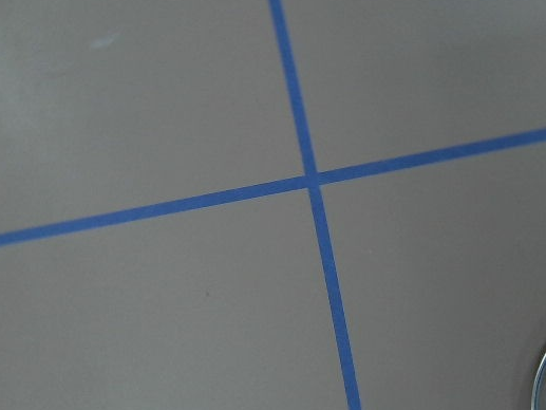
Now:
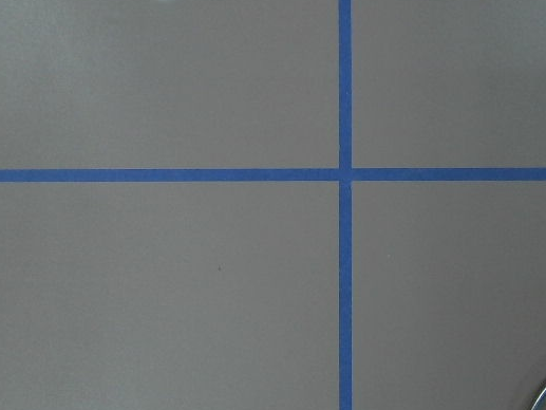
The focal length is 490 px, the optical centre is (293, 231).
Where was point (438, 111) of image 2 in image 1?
[391, 101]
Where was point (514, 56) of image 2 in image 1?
[456, 33]
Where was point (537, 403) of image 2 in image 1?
[540, 369]
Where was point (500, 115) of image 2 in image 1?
[452, 94]
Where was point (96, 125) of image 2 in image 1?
[60, 178]
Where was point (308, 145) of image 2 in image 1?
[270, 158]
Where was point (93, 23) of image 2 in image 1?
[38, 79]
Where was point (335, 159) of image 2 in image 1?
[299, 167]
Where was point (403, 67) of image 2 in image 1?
[349, 64]
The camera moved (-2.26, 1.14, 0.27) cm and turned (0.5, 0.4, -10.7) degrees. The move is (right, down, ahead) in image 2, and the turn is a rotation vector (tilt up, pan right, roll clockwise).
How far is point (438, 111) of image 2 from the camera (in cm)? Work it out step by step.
Match in image 1: (391, 101)
Lens distortion: small
Without the rotation = (391, 101) rotated by (-0.5, -0.4, 10.7) degrees = (409, 126)
Disparity in x = 409 - 438 = -29 px
Pixels from centre = 409 - 293 = 116 px
Depth = (focal length · move right - pixels from centre · move ahead) / disparity = (490 · (-2.26) - 116 · 0.27) / (-29) = (-1107.4 - 31.32) / (-29) = -1138.72 / (-29) = 39.3 cm
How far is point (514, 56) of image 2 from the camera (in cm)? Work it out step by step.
Match in image 1: (456, 33)
Lens distortion: small
Without the rotation = (456, 33) rotated by (-0.5, -0.4, 10.7) degrees = (485, 72)
Disparity in x = 485 - 514 = -29 px
Pixels from centre = 485 - 293 = 192 px
Depth = (focal length · move right - pixels from centre · move ahead) / disparity = (490 · (-2.26) - 192 · 0.27) / (-29) = (-1107.4 - 51.84) / (-29) = -1159.24 / (-29) = 40.0 cm
